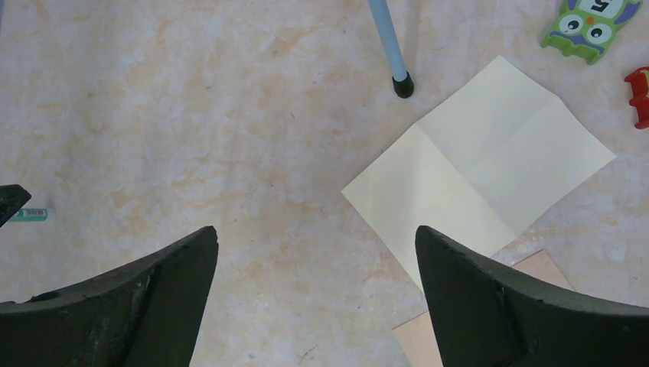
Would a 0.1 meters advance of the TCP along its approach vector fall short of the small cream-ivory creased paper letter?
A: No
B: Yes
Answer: B
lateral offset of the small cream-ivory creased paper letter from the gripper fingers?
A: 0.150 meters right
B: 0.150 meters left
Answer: A
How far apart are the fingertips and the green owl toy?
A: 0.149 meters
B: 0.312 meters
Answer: B
